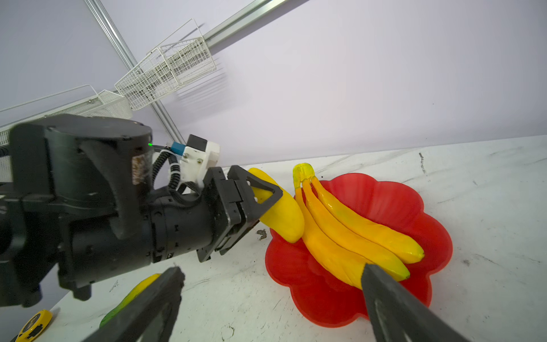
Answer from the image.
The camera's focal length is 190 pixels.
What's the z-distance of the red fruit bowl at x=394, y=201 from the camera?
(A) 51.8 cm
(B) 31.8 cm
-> (B)
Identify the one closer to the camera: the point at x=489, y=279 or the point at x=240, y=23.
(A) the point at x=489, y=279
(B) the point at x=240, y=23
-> (A)
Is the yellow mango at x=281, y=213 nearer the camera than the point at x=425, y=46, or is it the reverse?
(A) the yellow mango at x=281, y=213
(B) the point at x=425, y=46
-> (A)
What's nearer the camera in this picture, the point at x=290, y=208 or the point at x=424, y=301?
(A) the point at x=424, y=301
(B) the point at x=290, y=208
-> (A)
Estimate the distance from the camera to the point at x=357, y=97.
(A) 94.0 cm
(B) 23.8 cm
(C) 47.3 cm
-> (C)
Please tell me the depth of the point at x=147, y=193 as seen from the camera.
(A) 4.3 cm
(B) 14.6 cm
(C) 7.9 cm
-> (B)
